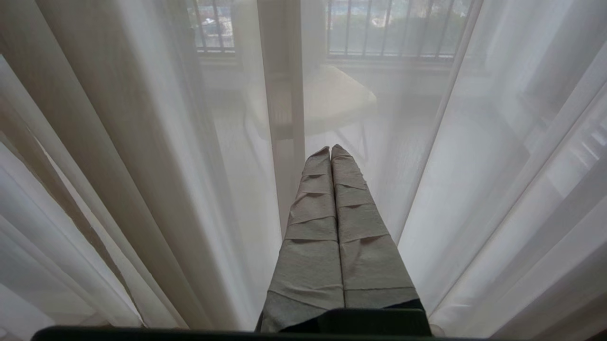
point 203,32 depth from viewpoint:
39.3 cm
